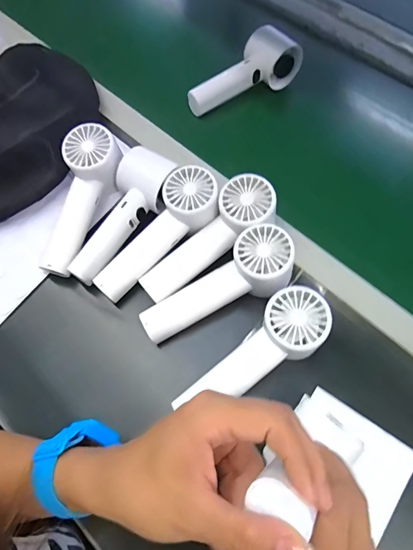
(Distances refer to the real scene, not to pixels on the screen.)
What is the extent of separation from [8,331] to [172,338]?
0.547 ft

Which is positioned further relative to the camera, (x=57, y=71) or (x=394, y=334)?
(x=57, y=71)

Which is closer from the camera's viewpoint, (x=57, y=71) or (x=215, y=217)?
(x=215, y=217)

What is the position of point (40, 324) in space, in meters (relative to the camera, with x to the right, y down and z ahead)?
(-0.167, 0.050, 0.385)

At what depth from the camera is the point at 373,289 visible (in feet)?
1.21

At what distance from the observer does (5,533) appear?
0.708ft

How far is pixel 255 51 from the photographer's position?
0.48 metres

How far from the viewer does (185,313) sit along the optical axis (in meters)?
0.36

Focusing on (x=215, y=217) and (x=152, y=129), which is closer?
(x=215, y=217)

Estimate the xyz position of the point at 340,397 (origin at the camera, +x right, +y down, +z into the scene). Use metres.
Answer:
(0.123, 0.113, 0.352)

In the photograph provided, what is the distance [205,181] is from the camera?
0.37 m

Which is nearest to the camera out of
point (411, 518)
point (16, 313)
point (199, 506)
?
point (199, 506)

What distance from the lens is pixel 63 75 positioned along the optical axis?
0.45 m

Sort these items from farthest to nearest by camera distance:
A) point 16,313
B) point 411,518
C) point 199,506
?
point 16,313, point 411,518, point 199,506

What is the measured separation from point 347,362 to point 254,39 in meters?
0.41

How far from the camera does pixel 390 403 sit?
33.7 centimetres

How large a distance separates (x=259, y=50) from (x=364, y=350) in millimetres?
381

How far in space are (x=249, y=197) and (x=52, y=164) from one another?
0.717 feet

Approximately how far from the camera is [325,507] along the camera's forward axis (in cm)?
18.9

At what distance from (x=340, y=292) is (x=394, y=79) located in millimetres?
347

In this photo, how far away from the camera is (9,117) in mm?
432

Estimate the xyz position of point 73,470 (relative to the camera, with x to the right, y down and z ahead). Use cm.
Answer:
(-7.8, 11.4, 22.4)

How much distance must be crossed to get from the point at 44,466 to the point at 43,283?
0.21 m
